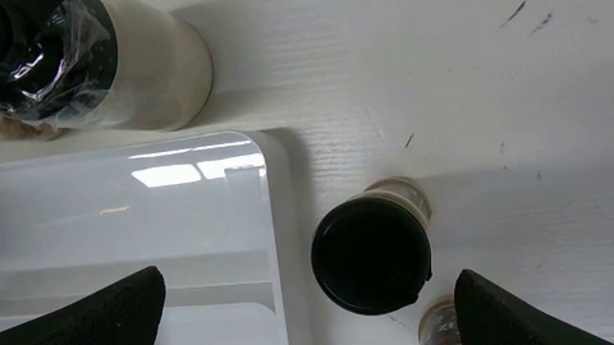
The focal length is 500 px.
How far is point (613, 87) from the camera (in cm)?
23.9
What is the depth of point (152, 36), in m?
0.222
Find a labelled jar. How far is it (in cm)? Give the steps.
Location: (371, 256)
Endpoints: (312, 246), (429, 246)
Size in pixels = 429 − 312 = 117 px
Actual size ≈ 3.9 cm
Depth = focal length × actual size ÷ size in pixels = 500 × 3.9 ÷ 117 = 16.7 cm
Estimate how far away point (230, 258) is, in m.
0.291
